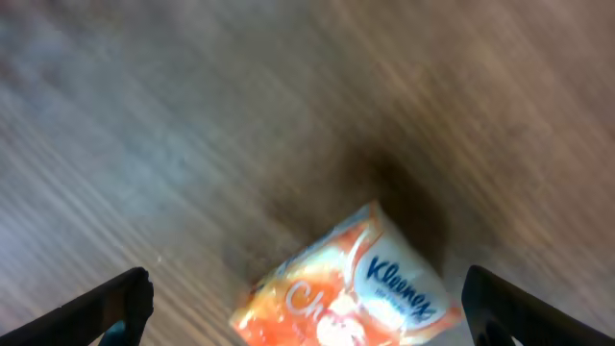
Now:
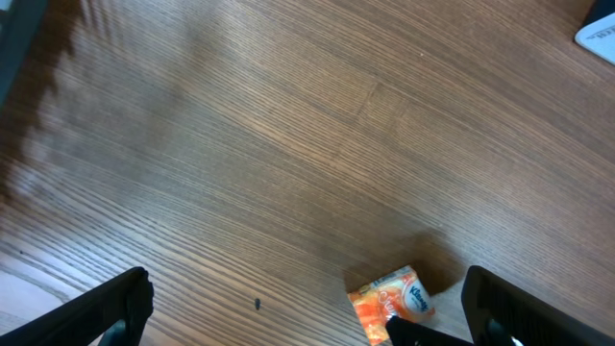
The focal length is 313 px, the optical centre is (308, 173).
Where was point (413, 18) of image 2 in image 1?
out of view
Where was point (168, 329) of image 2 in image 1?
out of view
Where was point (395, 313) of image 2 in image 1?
moved
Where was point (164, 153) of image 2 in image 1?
[230, 139]
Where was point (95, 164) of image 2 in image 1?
[80, 113]
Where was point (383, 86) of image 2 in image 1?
out of view
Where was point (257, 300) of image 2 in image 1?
out of view
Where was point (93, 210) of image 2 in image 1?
[60, 199]
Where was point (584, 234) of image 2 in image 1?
out of view
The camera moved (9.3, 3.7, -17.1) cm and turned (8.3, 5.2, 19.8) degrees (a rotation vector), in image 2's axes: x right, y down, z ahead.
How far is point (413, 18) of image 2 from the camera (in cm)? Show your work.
Same point in image 1: out of view, so can't triangulate
Estimated depth ≈ 29.5 cm
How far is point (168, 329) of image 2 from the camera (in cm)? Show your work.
Same point in image 1: out of view, so can't triangulate
Estimated depth ≈ 32.2 cm
